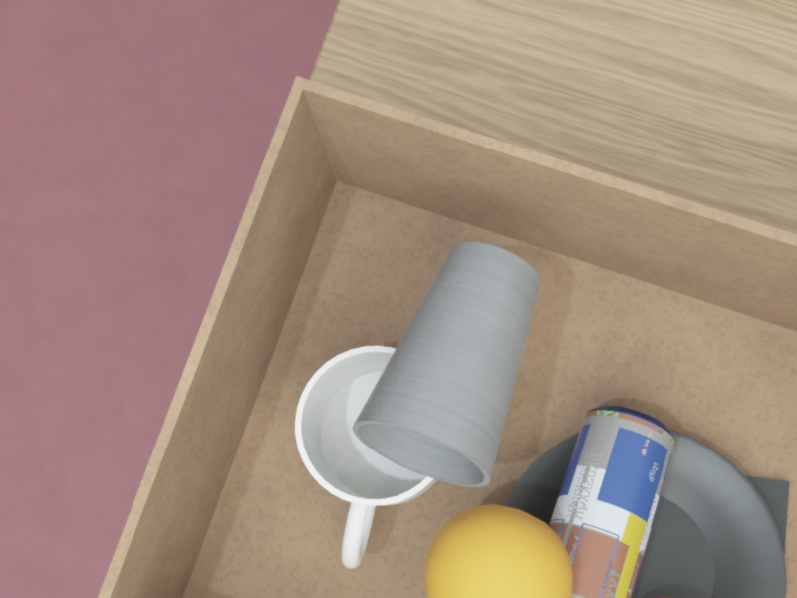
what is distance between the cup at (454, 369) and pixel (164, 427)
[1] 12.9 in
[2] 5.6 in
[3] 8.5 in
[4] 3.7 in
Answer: 2
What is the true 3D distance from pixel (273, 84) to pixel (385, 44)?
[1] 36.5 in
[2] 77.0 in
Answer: 1
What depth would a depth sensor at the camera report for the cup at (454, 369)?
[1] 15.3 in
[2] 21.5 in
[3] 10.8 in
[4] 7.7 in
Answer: 2
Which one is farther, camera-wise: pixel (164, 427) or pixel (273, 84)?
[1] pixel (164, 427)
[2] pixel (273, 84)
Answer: 2
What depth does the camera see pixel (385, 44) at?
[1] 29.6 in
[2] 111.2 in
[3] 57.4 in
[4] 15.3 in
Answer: 1
